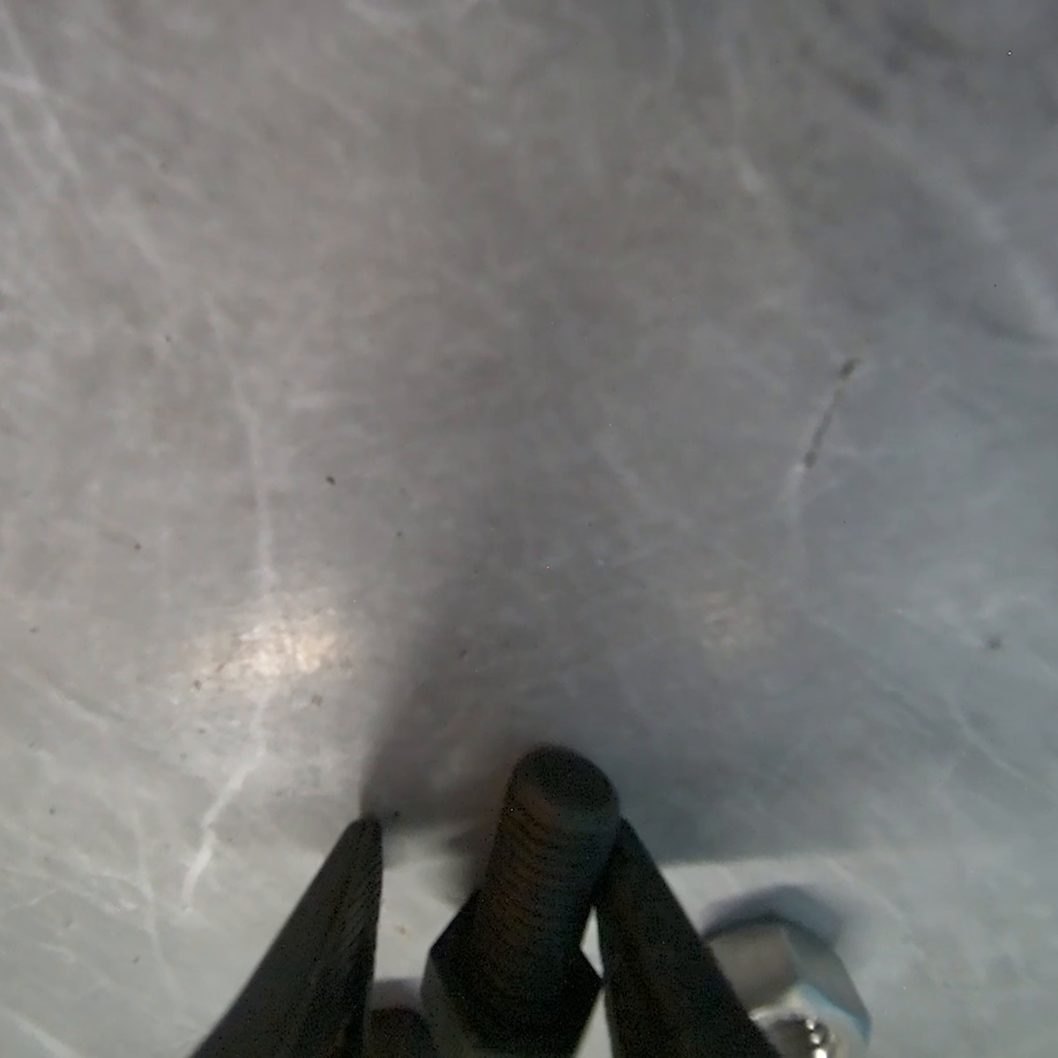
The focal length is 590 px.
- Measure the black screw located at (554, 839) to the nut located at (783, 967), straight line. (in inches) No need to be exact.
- 2 in.
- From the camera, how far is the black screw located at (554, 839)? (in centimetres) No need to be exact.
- 8 cm.
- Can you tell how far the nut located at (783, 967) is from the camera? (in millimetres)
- 95 mm.
